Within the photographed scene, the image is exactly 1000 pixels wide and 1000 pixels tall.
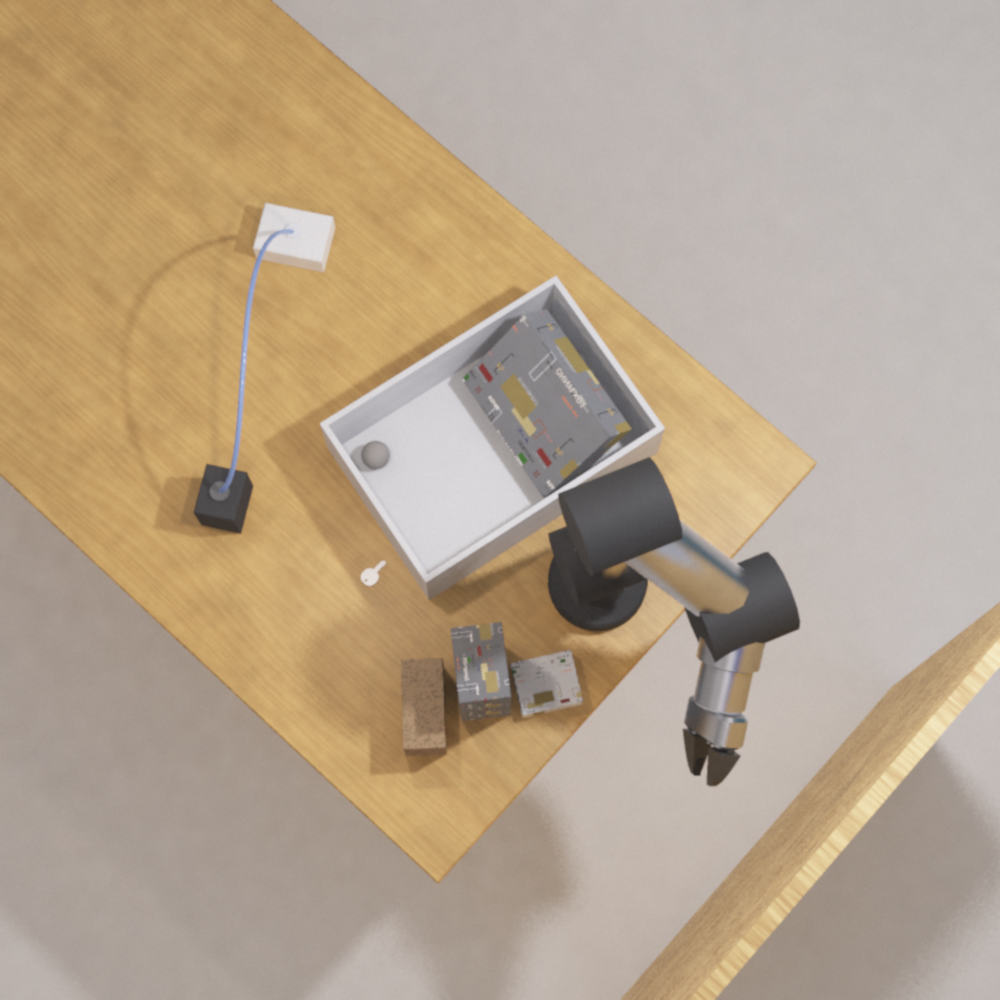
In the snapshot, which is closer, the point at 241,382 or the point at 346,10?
the point at 241,382

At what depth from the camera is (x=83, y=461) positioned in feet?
8.855

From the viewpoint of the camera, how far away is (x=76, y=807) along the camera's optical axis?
130.14 inches

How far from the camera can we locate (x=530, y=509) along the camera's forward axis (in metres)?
2.558

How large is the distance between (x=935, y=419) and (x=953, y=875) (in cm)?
80.4

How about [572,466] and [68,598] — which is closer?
[572,466]

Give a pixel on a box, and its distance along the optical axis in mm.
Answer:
(423, 707), 2538 mm

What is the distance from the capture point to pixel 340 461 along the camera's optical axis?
8.666 feet

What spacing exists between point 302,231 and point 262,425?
11.07 inches

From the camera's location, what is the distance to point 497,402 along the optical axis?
265.8cm

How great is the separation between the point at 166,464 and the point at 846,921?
1408 mm

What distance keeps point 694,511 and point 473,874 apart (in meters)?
0.914

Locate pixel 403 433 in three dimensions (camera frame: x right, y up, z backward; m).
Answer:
(-0.135, 0.093, -2.706)

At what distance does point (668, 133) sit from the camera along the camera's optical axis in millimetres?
3612

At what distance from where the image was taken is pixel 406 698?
254.1 centimetres

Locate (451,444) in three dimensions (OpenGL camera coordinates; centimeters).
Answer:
(-6.8, 7.7, -270.2)

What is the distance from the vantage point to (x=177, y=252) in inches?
109.28

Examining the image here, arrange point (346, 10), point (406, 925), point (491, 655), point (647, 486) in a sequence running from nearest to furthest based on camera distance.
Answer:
point (647, 486) → point (491, 655) → point (406, 925) → point (346, 10)
